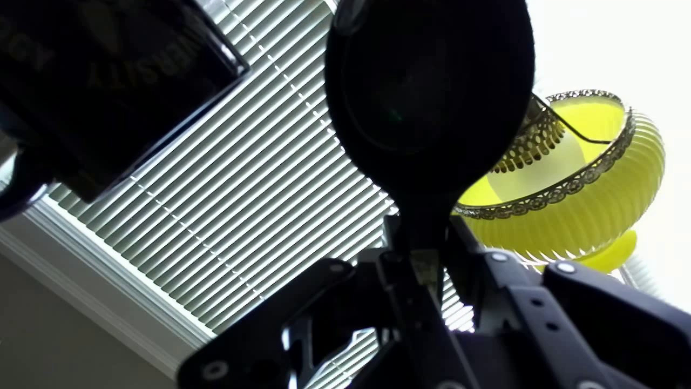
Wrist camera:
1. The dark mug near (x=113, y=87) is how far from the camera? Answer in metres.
0.115 m
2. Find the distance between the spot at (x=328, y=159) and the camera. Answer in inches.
27.1 in
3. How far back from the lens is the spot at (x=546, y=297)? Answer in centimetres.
9.8 cm
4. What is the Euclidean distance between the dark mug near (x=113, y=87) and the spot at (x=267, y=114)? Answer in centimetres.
54.6 cm
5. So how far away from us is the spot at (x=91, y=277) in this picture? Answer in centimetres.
69.0 cm
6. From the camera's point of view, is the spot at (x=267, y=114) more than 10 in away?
yes
